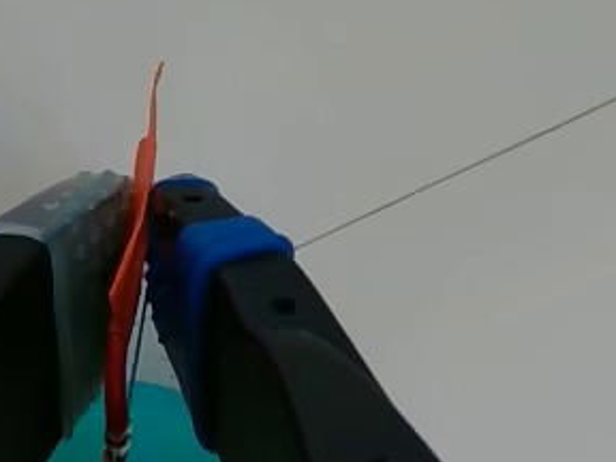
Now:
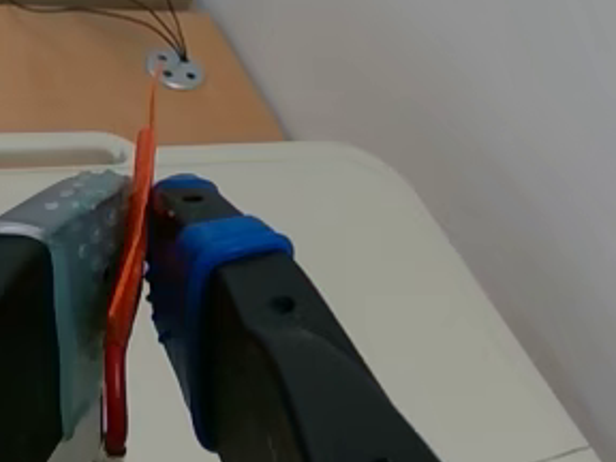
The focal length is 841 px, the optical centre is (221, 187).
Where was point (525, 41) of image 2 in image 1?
out of view
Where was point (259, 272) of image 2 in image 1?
on the gripper
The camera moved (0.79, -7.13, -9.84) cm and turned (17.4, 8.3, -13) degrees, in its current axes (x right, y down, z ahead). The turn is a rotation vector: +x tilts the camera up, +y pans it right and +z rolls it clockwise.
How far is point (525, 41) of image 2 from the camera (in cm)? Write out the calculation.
In image 1: out of view, so can't triangulate
Depth by eye ≈ 69.8 cm
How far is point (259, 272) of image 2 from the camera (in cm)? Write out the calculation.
In image 1: it moves with the camera, so can't triangulate
Depth by eye ≈ 9.7 cm
